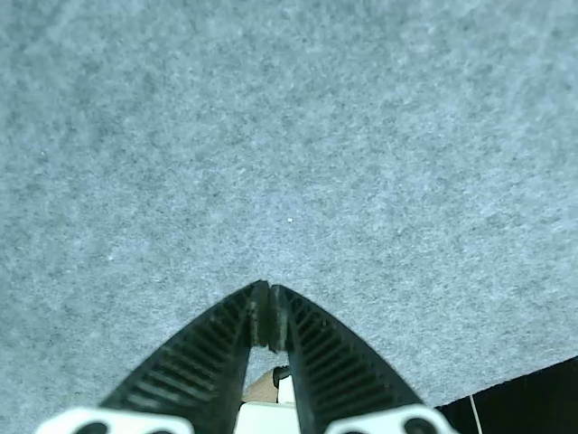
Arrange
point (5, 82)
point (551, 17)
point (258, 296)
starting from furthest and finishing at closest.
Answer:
point (5, 82)
point (551, 17)
point (258, 296)

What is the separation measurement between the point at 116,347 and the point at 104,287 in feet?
0.155

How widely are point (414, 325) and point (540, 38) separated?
15.1 centimetres

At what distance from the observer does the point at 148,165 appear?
18.8 cm

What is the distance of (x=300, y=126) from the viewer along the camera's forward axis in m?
0.175

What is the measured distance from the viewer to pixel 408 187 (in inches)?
7.35

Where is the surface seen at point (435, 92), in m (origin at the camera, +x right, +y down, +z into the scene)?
(0.055, -0.051, 0.165)

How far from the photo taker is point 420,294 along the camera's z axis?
0.714 ft

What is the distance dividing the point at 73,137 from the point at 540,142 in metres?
0.204

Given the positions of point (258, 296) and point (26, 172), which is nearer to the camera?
point (258, 296)

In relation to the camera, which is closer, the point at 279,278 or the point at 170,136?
the point at 170,136

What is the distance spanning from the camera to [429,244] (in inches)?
7.93

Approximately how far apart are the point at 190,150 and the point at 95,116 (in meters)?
0.042

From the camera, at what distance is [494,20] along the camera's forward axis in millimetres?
152

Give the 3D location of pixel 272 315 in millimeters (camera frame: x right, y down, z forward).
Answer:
(-8, 29, 123)

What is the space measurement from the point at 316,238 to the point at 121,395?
0.132m

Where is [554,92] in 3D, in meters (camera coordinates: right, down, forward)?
(0.102, -0.050, 0.163)

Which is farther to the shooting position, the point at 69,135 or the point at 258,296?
the point at 69,135

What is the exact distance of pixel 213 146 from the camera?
0.595 feet

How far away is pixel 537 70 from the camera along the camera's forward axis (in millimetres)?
159

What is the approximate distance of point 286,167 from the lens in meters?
0.185

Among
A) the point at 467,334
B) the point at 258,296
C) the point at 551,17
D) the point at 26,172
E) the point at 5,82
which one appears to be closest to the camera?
the point at 258,296

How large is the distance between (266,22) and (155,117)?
0.203ft
